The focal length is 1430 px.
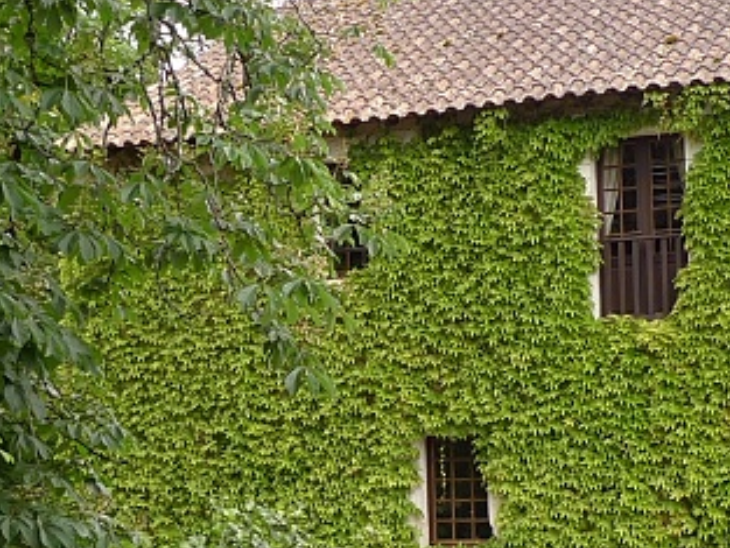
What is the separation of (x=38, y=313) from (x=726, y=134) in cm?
928

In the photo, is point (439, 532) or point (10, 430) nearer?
point (10, 430)

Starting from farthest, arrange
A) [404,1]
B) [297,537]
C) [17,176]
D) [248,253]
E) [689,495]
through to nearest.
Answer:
[404,1] → [689,495] → [297,537] → [248,253] → [17,176]

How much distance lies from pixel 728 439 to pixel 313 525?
13.3 feet

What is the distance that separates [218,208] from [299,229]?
671 millimetres

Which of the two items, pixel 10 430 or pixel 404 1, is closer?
pixel 10 430

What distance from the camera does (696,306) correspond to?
489 inches

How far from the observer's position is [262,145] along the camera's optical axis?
509 centimetres

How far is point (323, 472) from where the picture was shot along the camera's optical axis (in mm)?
13758

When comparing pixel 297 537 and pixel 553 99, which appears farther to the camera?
pixel 553 99

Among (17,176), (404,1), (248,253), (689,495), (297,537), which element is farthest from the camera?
(404,1)

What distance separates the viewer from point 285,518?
21.7ft

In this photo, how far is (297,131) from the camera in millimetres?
5601

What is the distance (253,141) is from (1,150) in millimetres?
895

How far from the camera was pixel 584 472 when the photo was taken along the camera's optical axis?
41.6 feet

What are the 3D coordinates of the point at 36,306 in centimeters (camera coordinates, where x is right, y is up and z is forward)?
(-97, -10, 426)

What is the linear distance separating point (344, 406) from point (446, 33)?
4.19m

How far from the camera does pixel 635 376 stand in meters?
12.6

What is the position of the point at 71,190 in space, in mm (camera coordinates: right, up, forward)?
(-999, 283, 4951)

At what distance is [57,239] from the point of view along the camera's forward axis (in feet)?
15.2

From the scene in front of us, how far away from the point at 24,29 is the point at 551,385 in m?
8.64

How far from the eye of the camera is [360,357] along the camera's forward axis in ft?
44.9

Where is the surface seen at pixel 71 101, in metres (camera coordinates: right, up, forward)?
(-0.92, 0.54, 4.59)
